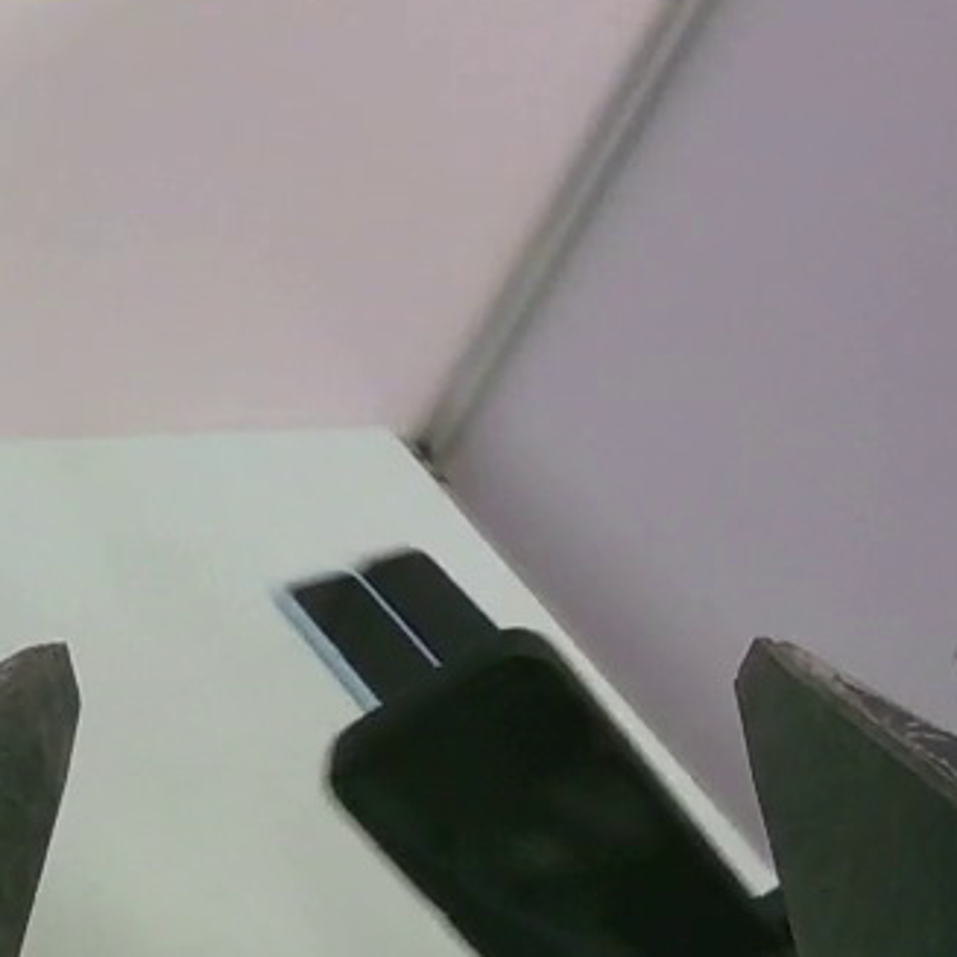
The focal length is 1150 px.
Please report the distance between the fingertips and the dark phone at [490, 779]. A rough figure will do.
182 mm
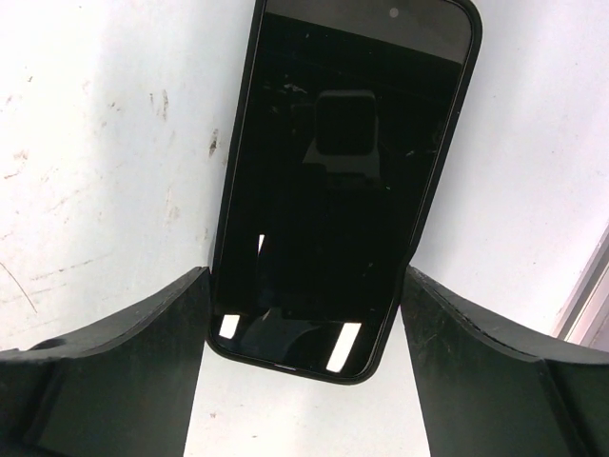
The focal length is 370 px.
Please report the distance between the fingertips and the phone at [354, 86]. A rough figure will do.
73 mm
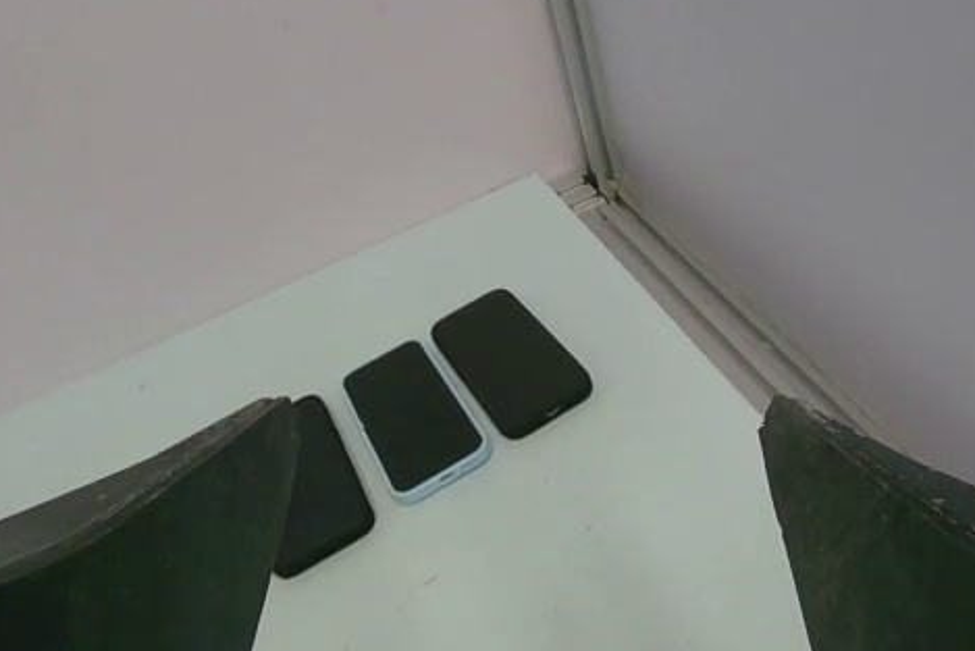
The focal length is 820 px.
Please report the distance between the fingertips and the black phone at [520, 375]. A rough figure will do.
450 mm
